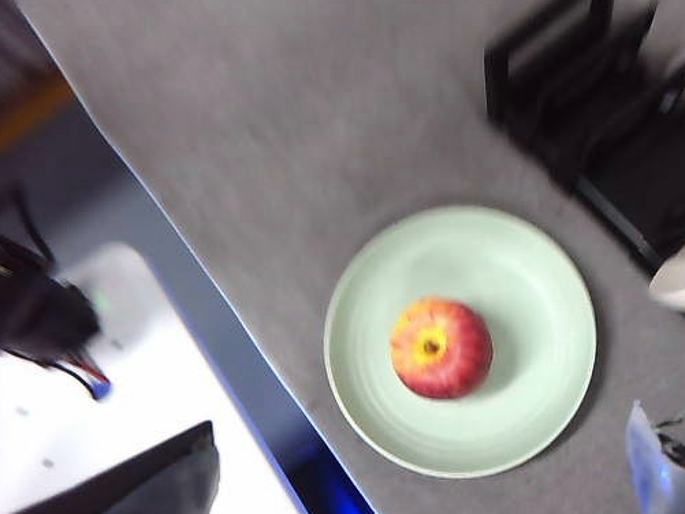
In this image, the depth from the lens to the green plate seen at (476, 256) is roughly 0.486 m.
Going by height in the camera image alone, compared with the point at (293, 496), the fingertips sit higher.
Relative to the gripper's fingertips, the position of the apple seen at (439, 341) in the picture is higher.
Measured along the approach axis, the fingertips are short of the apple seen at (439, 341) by 0.262 m.
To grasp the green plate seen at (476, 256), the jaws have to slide right.
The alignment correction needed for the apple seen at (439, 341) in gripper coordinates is 0.008 m to the right and 0.090 m down.
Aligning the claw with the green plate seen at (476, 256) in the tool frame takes 0.039 m to the right and 0.057 m down.
